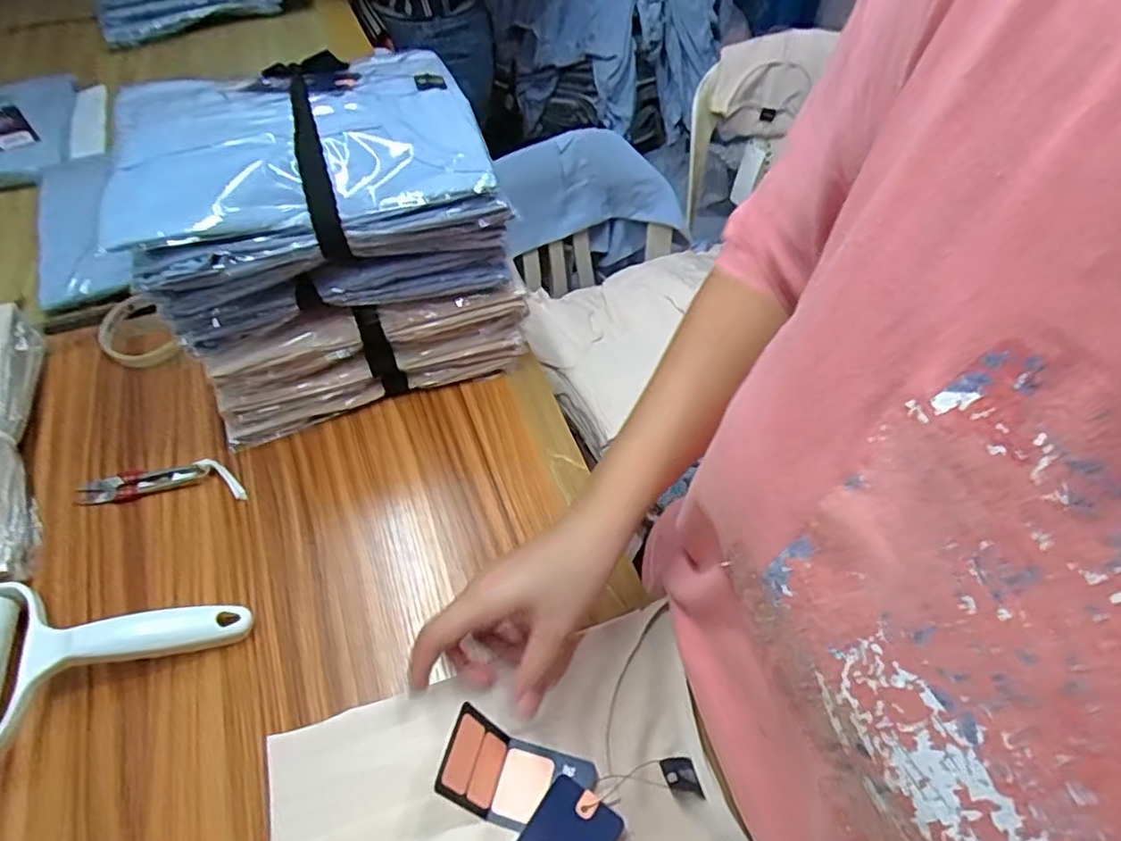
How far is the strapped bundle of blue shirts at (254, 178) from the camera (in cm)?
47.5
